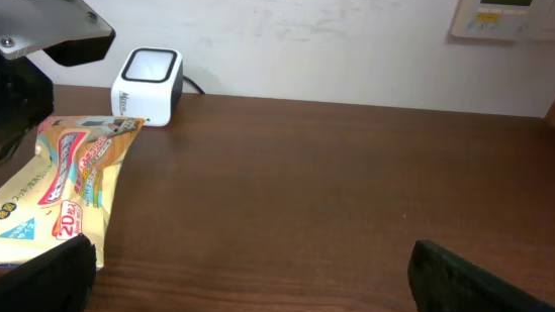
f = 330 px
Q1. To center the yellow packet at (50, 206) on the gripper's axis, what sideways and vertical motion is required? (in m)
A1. left 0.187 m, then down 0.115 m

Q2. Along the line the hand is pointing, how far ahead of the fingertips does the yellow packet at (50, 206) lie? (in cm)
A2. approximately 17.3 cm

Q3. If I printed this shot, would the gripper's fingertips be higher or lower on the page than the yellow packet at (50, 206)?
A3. lower

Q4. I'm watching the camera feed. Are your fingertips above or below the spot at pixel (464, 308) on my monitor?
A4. above

